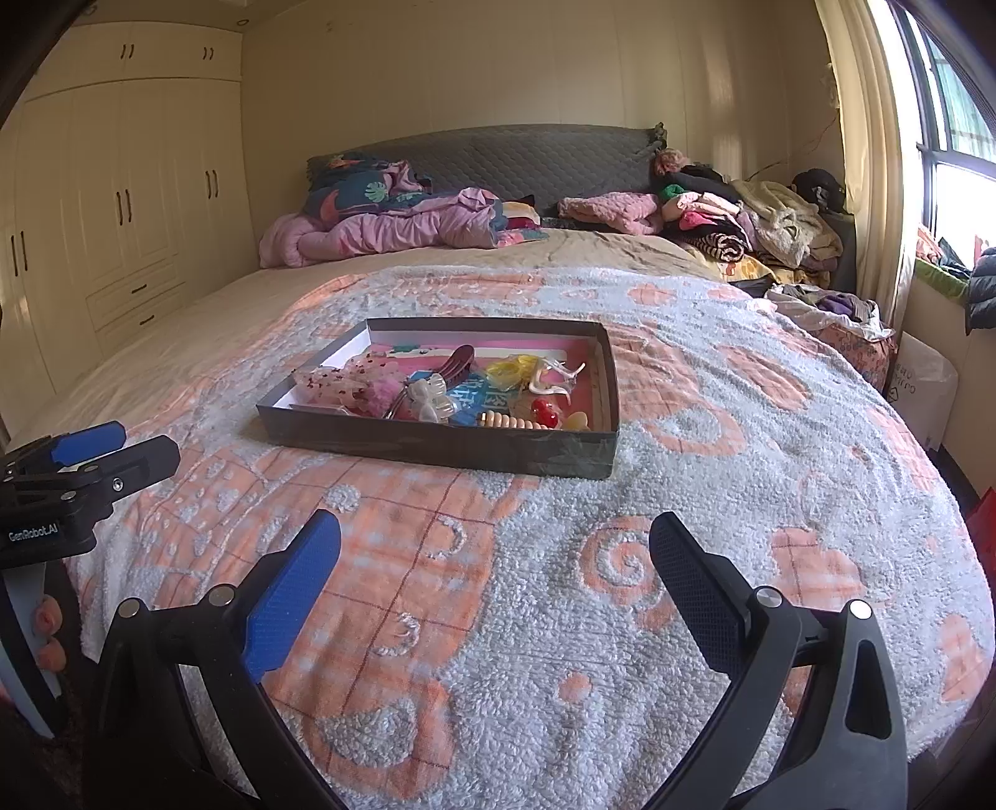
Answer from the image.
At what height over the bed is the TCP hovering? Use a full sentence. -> To bring its tips level with the bed, the hand must descend 8.5 cm.
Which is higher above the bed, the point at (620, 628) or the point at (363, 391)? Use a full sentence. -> The one that's higher is the point at (363, 391).
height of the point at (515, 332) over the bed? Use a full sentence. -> Measured up from the bed, the point at (515, 332) is at 1.8 cm.
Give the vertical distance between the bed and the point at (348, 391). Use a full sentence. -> Relative to the bed, the height of the point at (348, 391) is 3.7 cm.
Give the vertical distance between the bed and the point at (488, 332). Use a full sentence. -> Relative to the bed, the height of the point at (488, 332) is 1.7 cm.
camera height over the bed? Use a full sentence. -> The camera is 18.5 cm above the bed.
